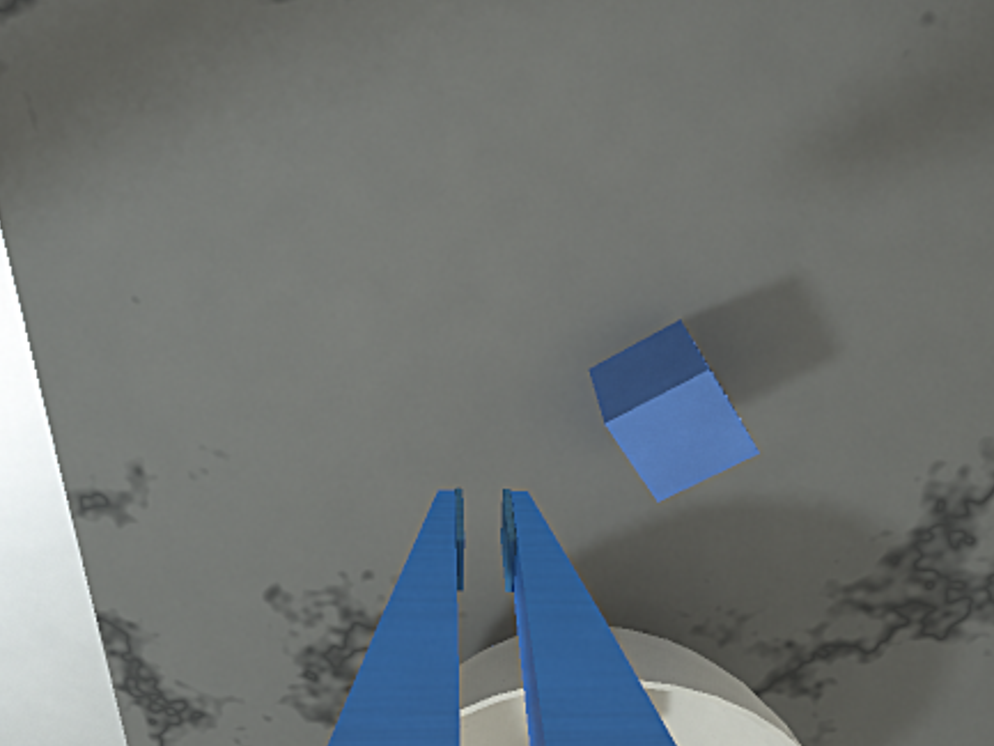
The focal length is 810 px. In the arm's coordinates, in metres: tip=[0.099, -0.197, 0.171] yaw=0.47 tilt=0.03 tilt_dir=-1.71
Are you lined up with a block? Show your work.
Block: pixel (669, 412)
Going straight down, the gripper lands at: (475, 320)
Error right in the picture ≈ 0.063 m
Error up in the picture ≈ -0.014 m
Picture right, in the arm's axes = (cos(yaw), sin(yaw)) = (cos(0.47), sin(0.47)) = (0.892, 0.453)
Picture up, in the arm's axes = (-sin(yaw), cos(yaw)) = (-0.453, 0.892)
Move = error right · picture right + error up · picture up = 0.063 · (0.892, 0.453) + (-0.014) · (-0.453, 0.892) = (0.063, 0.016) m
Goal = tip + move = (0.099, -0.197) + (0.063, 0.016) = (0.162, -0.181) m
Length of the move = √(0.063² + 0.016²) = 0.065 m
Lined up (within 0.02 m)? 0.065 ≥ 0.02, so no
